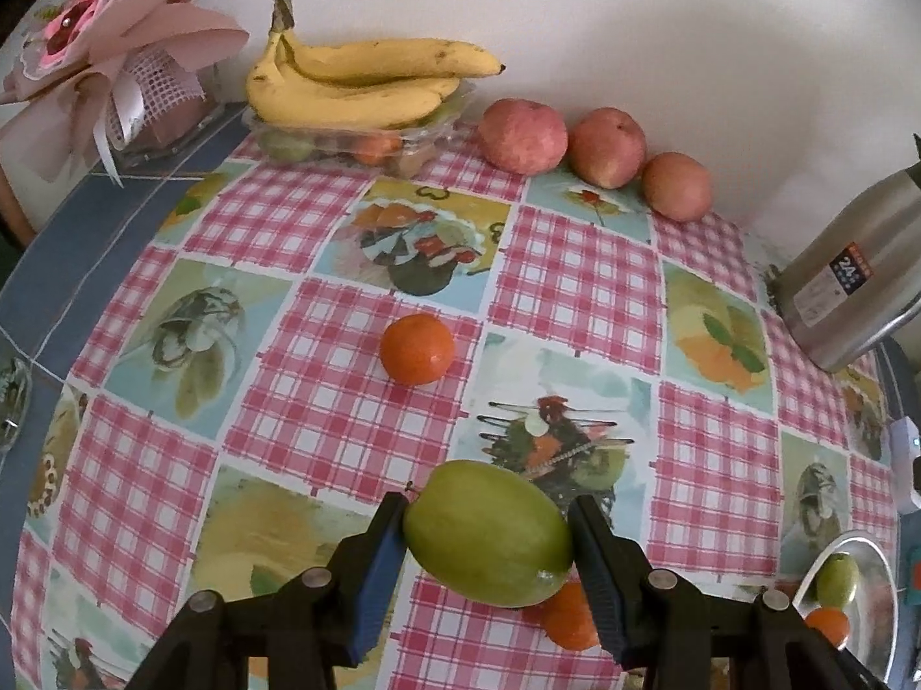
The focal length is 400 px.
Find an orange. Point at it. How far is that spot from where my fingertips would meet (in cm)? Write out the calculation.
Where the fingertips would meet: pixel (483, 501), depth ≈ 13.1 cm
Orange: pixel (417, 348), depth ≈ 19.1 cm
Forward = object depth − fingertip depth = 19.1 − 13.1 = 6.0 cm
Right of the fingertips ≈ -3.2 cm
Down from the fingertips ≈ -5.9 cm
Straight-line distance = √(forward² + right² + down²) = √(6.0² + (-3.2)² + (-5.9)²) = 9.0 cm
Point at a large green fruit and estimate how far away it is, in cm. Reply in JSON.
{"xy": [482, 529], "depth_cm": 9.2}
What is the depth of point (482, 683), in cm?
15.9
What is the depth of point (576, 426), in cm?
22.2
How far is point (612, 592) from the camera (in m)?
0.071
